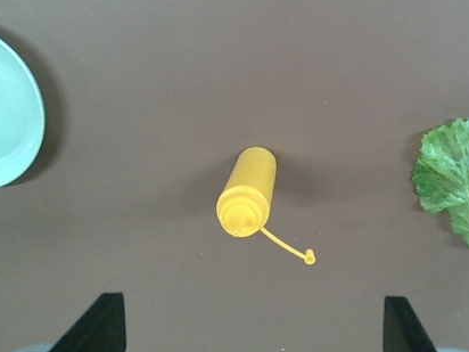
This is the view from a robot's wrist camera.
If I drag the yellow squeeze bottle at (x=245, y=201) straight toward the lettuce leaf, which way does it move in the image, left or right?
Right.
Which of left or right would make the claim 'the lettuce leaf isn't on the gripper's ___' the truth, judging by the camera view?
Left.
